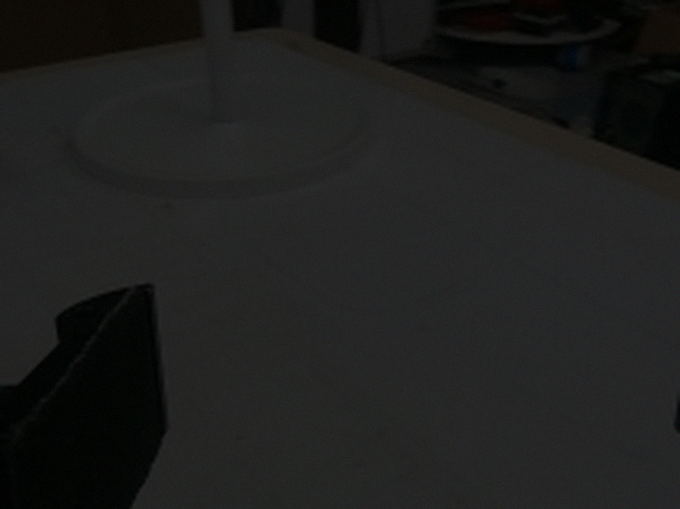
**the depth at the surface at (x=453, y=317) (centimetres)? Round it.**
31

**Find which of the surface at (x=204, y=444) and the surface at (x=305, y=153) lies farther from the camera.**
surface at (x=305, y=153)

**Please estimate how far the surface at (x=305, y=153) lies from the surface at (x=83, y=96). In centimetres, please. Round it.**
23

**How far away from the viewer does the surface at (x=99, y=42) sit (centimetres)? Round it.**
190

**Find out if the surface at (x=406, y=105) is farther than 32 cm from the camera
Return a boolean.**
true

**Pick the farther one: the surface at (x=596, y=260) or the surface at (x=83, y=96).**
surface at (x=83, y=96)

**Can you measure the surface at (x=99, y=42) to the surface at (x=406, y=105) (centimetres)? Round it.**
158

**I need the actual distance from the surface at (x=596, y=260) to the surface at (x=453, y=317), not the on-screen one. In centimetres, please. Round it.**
9

